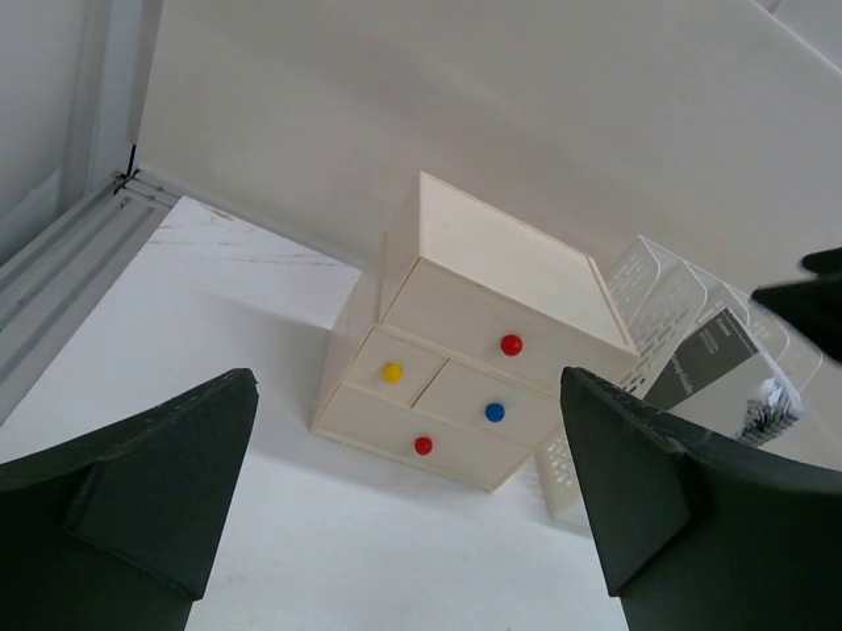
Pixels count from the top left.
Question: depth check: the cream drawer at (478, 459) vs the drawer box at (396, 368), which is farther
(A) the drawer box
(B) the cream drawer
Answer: (B)

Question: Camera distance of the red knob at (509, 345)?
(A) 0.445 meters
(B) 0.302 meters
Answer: (A)

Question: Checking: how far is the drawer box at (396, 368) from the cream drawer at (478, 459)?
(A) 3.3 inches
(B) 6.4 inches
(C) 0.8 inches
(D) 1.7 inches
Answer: (B)

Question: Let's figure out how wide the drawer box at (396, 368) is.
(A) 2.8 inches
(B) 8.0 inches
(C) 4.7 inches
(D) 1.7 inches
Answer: (A)

